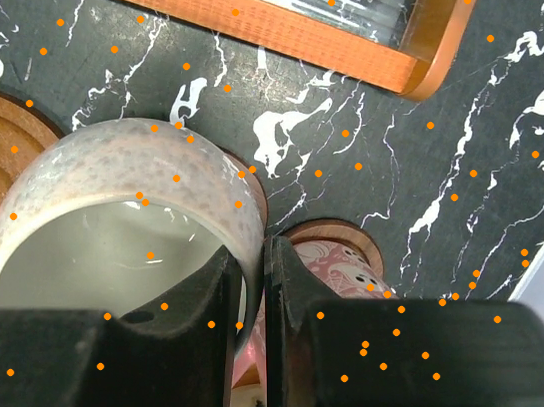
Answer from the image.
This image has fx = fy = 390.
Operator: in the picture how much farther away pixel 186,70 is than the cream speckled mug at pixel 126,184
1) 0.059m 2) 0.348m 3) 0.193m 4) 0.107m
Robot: 4) 0.107m
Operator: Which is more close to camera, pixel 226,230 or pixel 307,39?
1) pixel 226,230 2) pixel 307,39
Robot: 1) pixel 226,230
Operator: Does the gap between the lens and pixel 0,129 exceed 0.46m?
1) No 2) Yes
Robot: 1) No
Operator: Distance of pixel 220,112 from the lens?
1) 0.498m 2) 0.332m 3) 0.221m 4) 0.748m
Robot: 3) 0.221m
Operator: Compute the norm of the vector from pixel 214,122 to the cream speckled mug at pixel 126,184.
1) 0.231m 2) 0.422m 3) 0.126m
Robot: 3) 0.126m
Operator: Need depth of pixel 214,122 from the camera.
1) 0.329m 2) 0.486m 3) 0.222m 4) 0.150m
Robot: 3) 0.222m
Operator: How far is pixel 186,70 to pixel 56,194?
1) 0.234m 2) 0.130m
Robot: 2) 0.130m
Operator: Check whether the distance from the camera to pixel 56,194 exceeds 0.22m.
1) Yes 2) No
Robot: 2) No
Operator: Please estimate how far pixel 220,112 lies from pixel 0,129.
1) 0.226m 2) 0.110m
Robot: 2) 0.110m
